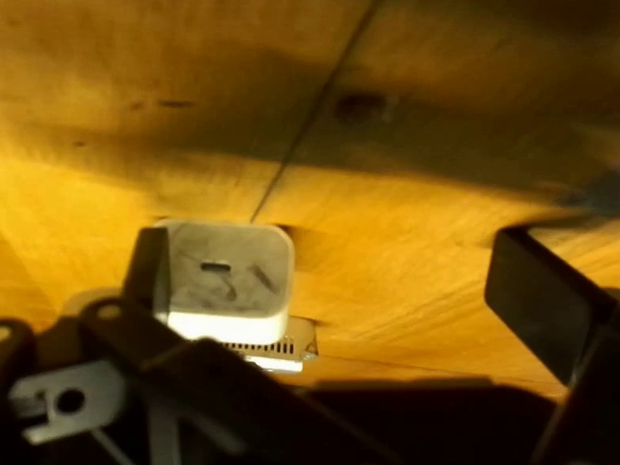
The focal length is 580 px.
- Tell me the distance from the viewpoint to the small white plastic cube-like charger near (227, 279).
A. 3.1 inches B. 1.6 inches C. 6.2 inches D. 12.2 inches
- C
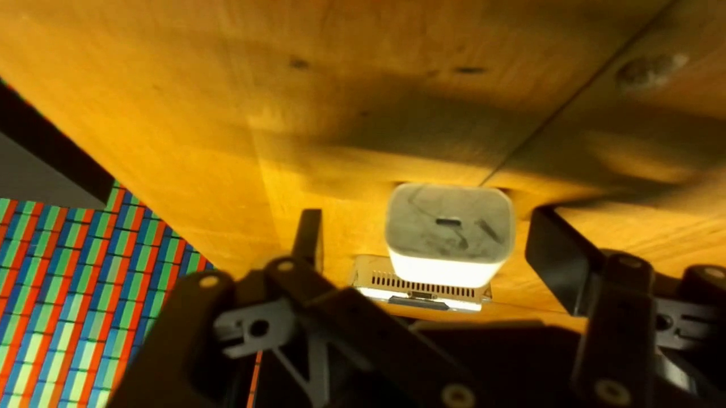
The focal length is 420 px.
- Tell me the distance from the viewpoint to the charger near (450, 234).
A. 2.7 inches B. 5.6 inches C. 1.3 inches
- B
